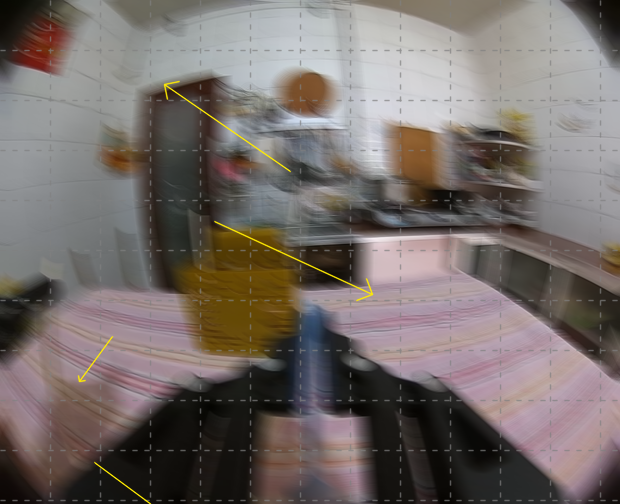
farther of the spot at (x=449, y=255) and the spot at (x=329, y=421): The spot at (x=449, y=255)
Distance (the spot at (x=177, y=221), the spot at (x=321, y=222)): 1.03 m
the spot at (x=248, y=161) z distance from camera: 1.34 m
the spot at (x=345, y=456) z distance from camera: 0.15 m
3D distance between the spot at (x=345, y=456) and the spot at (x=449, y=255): 1.33 m
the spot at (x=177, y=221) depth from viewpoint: 1.52 m
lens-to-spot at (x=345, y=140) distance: 1.47 m
